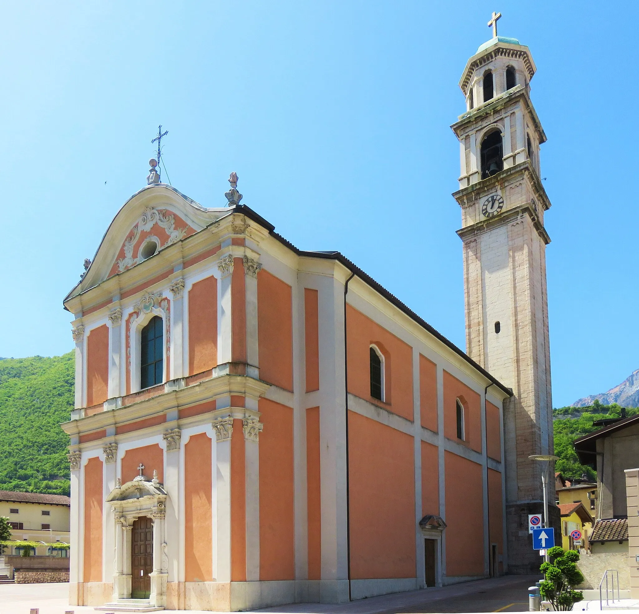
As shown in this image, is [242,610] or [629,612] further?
[242,610]

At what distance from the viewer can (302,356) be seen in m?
20.7

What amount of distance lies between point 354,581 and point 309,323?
7407 mm

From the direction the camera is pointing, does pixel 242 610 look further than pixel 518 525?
No

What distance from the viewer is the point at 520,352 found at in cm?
3597

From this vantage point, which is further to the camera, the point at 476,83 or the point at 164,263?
the point at 476,83

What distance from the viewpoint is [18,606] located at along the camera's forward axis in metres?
21.1

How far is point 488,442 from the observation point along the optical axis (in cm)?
3297

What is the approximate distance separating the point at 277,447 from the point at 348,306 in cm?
502

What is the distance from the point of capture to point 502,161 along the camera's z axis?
3944 cm

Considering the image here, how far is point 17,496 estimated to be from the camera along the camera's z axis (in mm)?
53781

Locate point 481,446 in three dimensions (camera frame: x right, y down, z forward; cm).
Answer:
(745, 641, 3192)

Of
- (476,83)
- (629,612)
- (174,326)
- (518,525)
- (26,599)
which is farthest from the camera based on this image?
(476,83)

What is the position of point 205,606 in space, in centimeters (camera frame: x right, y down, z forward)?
(-285, 751, 1734)

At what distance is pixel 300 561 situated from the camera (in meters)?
19.0

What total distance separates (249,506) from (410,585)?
814 centimetres

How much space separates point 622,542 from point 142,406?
15347 mm

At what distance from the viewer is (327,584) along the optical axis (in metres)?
18.5

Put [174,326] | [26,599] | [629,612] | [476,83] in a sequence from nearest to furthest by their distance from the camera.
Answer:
[629,612] → [174,326] → [26,599] → [476,83]

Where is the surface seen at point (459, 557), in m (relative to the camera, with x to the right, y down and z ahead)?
(5.48, 9.81, 27.11)

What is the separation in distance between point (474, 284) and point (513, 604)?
23.3 meters

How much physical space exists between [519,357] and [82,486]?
22620 mm

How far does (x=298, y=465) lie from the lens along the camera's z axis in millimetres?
19766
